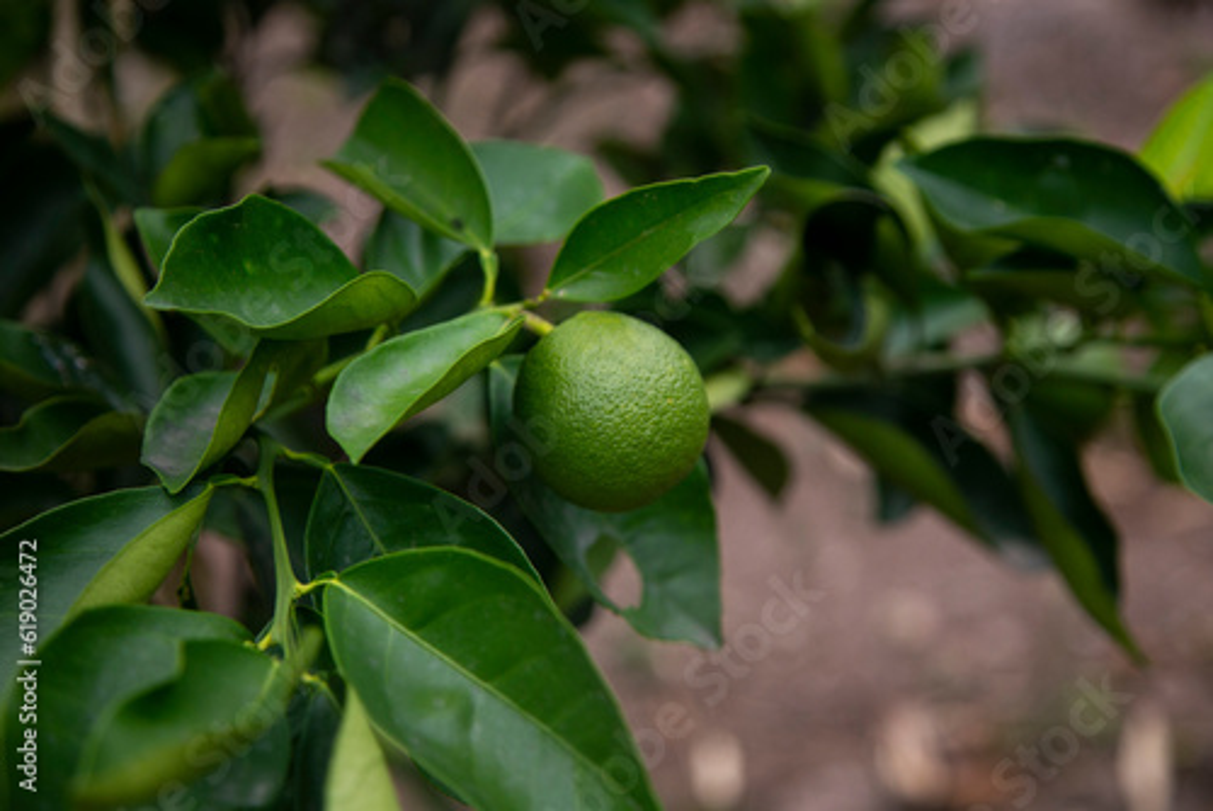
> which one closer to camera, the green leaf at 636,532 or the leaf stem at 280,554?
Of the green leaf at 636,532 and the leaf stem at 280,554, the shallower in depth is the leaf stem.
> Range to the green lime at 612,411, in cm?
The green lime at 612,411 lies at roughly 41.2 cm from the camera.
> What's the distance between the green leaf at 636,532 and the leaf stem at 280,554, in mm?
As the crow flies, the green leaf at 636,532 to the leaf stem at 280,554 is 108 mm.
